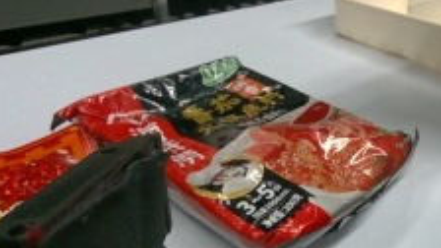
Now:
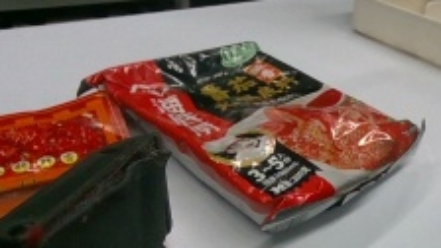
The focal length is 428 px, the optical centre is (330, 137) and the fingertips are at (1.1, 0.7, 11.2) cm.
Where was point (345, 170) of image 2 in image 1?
[339, 193]
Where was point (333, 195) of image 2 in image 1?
[329, 223]
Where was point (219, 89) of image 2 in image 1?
[202, 110]
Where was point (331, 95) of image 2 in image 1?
[319, 108]
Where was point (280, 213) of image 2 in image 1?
out of view
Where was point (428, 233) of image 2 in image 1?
out of view
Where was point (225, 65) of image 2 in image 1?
[206, 85]
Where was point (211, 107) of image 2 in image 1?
[194, 131]
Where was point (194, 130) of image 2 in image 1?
[177, 160]
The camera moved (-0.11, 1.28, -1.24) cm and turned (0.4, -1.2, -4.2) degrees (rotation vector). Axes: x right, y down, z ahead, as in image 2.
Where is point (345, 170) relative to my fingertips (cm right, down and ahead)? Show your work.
Match in image 1: (339, 193)
Lens distortion: small
Corrected for the turn = (339, 193) rotated by (-0.4, 1.2, 4.2) degrees = (344, 197)
Parallax in y = 197 - 170 = 27 px
Pixels from centre = 197 - 137 = 60 px
Depth = (focal length * move down - pixels from centre * move ahead) / parallax = (428 * 1.28 - 60 * (-1.24)) / 27 = (547.84 - (-74.4)) / 27 = 622.24 / 27 = 23.0 cm
Right of the camera = (x - centre x) * depth / focal length = (345 - 330) * 23.0 / 428 = 0.8 cm
Down from the camera = (y - centre y) * depth / focal length = (170 - 137) * 23.0 / 428 = 1.8 cm
Offset = (right, down, depth) - fingertips = (0.8, 1.8, 23.0) - (1.1, 0.7, 11.2) = (-0.3, 1.1, 11.8) cm
Would closing now pinch that exact spot? no
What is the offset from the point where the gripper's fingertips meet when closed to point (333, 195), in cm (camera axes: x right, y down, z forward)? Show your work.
Match in image 1: (329, 223)
Lens distortion: small
Corrected for the turn = (329, 223) rotated by (-0.4, 1.2, 4.2) degrees = (332, 226)
Parallax in y = 226 - 195 = 31 px
Pixels from centre = 226 - 137 = 89 px
Depth = (focal length * move down - pixels from centre * move ahead) / parallax = (428 * 1.28 - 89 * (-1.24)) / 31 = (547.84 - (-110.36)) / 31 = 658.2 / 31 = 21.2 cm
Right of the camera = (x - centre x) * depth / focal length = (333 - 330) * 21.2 / 428 = 0.1 cm
Down from the camera = (y - centre y) * depth / focal length = (195 - 137) * 21.2 / 428 = 2.9 cm
Offset = (right, down, depth) - fingertips = (0.1, 2.9, 21.2) - (1.1, 0.7, 11.2) = (-1.0, 2.2, 10.0) cm
Would closing now pinch that exact spot? no
